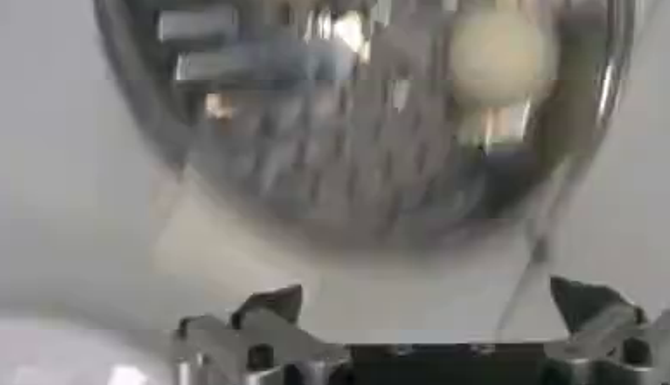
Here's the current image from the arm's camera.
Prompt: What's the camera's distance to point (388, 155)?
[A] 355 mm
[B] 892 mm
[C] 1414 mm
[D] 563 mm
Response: A

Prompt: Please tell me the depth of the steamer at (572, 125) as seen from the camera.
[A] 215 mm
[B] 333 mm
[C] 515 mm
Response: B

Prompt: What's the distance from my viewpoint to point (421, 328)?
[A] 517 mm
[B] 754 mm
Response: A

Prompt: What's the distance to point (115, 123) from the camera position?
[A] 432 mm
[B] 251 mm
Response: A

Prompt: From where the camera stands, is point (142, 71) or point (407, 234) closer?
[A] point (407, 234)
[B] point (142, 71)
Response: B

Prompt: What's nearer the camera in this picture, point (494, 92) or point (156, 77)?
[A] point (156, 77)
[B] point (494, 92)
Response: A

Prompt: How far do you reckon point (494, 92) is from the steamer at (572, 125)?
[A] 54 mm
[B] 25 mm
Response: A

